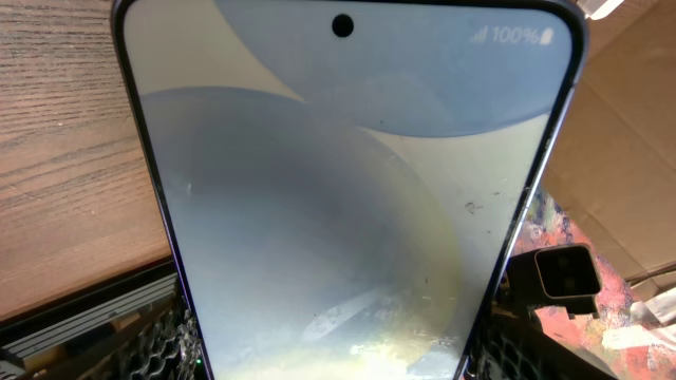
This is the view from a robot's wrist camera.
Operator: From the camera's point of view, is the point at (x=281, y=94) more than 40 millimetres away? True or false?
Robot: True
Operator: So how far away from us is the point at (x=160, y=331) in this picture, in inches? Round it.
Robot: About 3 inches
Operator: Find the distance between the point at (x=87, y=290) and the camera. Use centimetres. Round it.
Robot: About 29 centimetres
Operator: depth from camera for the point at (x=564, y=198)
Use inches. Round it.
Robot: About 33 inches
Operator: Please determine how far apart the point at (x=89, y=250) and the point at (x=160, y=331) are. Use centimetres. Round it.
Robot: About 23 centimetres
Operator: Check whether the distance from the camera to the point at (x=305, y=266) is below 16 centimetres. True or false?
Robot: True
